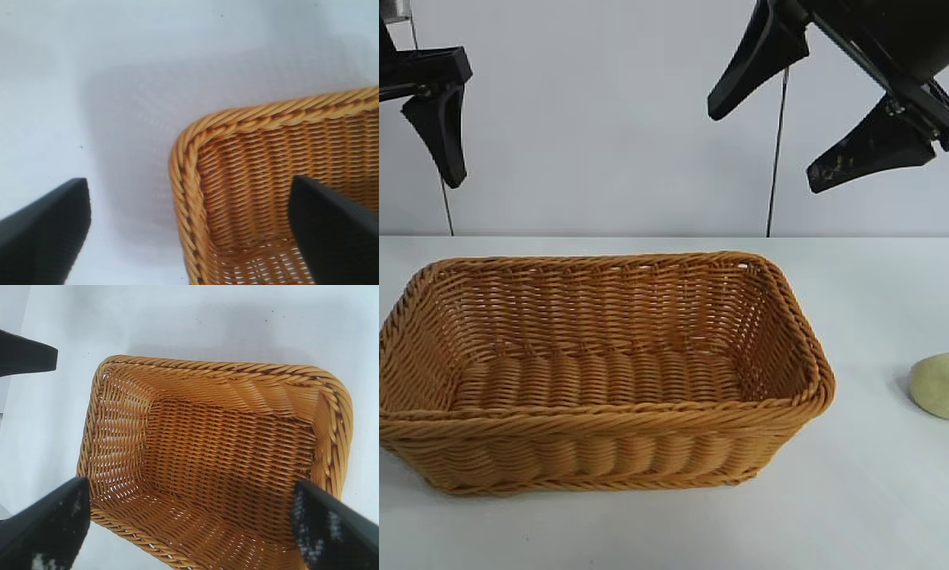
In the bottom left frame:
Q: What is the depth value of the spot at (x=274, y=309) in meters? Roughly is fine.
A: 0.34 m
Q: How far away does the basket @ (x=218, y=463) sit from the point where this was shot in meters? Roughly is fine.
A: 0.34 m
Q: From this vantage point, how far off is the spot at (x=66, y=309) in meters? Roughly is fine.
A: 0.57 m
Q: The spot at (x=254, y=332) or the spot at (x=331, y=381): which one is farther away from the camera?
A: the spot at (x=254, y=332)
